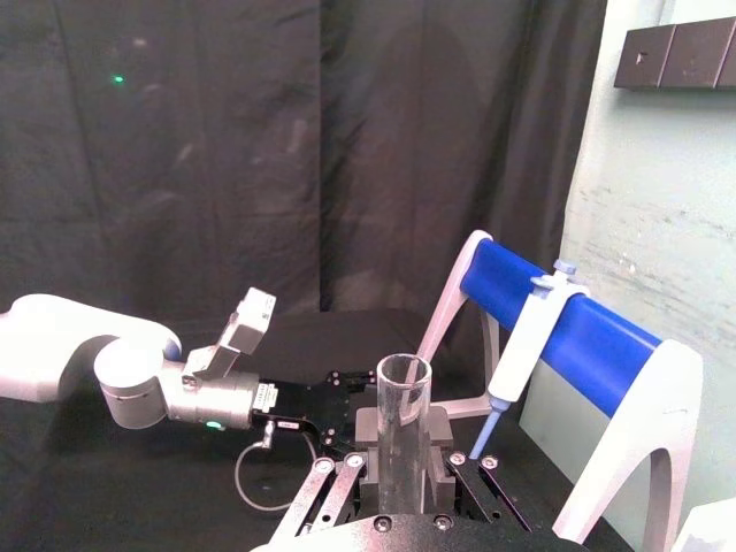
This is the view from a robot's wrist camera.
1. Estimate the distance that separates the surface at (441, 443) and the surface at (56, 106).
I'd say 0.789 meters.
2. depth of the surface at (441, 443)
Estimated at 0.145 meters.
3. Estimate how far from the lens the surface at (93, 92) is.
It's about 0.679 meters away.
4. Is the surface at (495, 393) nearer to the point the photo was taken from than the surface at (160, 429)? True or false?
True
5. Could you estimate how far the surface at (704, 296) is from the camera?
Around 0.678 meters.
6. Range to the surface at (395, 308)?
Around 0.973 meters.
